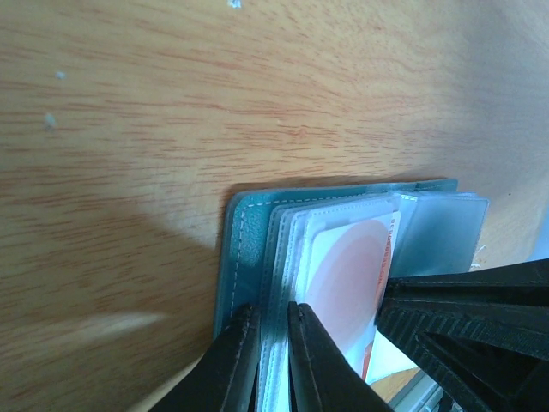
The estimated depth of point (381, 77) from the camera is 11.6 cm.
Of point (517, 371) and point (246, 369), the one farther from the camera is point (517, 371).
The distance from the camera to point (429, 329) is 12.3 cm.
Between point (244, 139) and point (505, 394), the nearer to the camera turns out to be point (244, 139).
